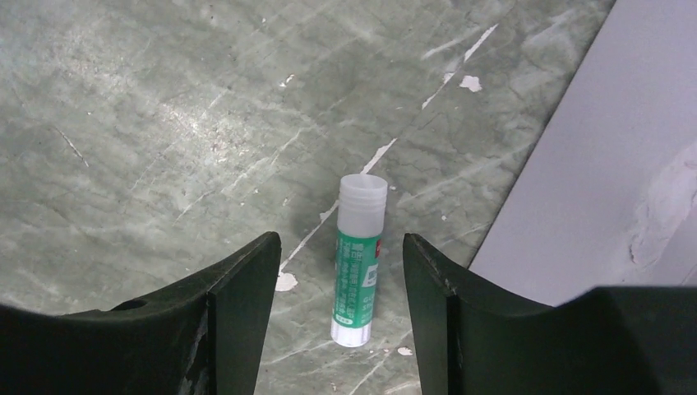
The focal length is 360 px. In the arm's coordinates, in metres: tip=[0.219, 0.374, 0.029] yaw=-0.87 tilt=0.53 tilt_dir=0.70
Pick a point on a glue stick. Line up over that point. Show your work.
Glue stick: at (364, 187)
Where the gripper would land: (341, 238)
Gap right in the image ≈ 0.009 m
Gap up in the image ≈ 0.022 m
Image right, in the arm's axes = (cos(yaw), sin(yaw)) = (cos(-0.87), sin(-0.87)) = (0.645, -0.764)
Image up, in the arm's axes = (-sin(yaw), cos(yaw)) = (0.764, 0.645)
Move = gap right × image right + gap up × image up = 0.009 × (0.645, -0.764) + 0.022 × (0.764, 0.645) = (0.023, 0.007) m
New position = tip + move = (0.219, 0.374) + (0.023, 0.007) = (0.242, 0.381) m
Distance to move = √(0.023² + 0.007²) = 0.024 m
Lined up already (within 0.02 m)? 0.024 ≥ 0.02, so no
